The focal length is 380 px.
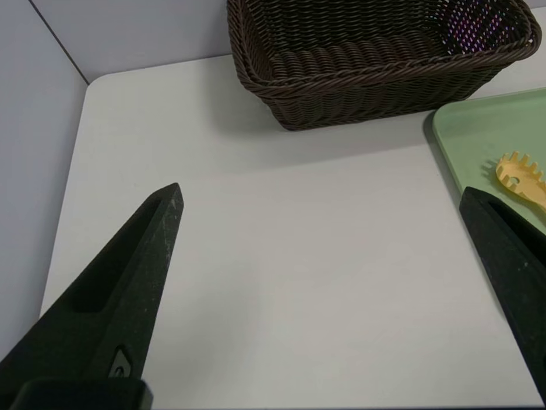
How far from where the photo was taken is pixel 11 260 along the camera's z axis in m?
0.36

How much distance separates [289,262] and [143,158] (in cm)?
22.4

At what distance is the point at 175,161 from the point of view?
0.45 metres

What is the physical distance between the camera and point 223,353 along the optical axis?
32.7 centimetres

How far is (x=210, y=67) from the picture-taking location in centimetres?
52.9

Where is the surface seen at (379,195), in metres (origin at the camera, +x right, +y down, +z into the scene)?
(0.112, -0.010, 0.387)

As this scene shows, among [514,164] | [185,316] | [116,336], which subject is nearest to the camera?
[116,336]

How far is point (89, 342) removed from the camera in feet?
0.21

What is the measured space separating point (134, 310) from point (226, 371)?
266mm

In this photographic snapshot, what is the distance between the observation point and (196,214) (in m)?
0.41

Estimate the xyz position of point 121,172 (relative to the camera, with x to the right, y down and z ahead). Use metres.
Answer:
(-0.177, -0.038, 0.450)

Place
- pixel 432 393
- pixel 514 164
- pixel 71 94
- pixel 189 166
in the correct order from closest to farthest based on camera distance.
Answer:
pixel 432 393
pixel 514 164
pixel 189 166
pixel 71 94

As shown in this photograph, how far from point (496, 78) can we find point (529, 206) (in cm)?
19.0

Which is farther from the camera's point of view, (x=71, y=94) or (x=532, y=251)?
(x=71, y=94)

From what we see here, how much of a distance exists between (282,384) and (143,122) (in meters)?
0.35

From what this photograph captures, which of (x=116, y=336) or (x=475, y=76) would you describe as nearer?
(x=116, y=336)

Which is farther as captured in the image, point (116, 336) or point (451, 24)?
point (451, 24)

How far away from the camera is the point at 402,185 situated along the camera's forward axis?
389mm

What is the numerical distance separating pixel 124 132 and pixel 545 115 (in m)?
0.50

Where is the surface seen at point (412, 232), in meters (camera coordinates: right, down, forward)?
(0.137, 0.027, 0.360)

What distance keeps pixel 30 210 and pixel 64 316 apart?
0.39 metres

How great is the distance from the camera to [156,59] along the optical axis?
534 mm

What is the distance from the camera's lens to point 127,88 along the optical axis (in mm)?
527
